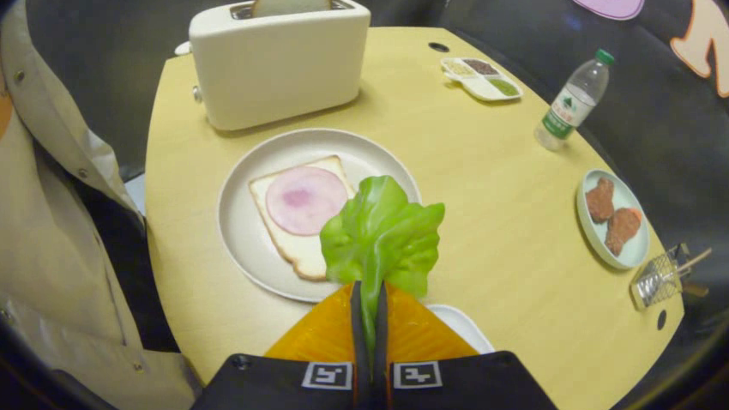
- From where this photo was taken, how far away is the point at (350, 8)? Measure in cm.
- 25.4 cm.
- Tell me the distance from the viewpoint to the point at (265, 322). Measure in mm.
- 229 mm.
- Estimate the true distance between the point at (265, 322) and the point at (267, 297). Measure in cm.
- 2.8 cm.
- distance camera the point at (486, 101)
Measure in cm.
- 45.3 cm.
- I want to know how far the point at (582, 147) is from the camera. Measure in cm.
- 44.1 cm.
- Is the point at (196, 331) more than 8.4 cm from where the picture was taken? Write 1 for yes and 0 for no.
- 1
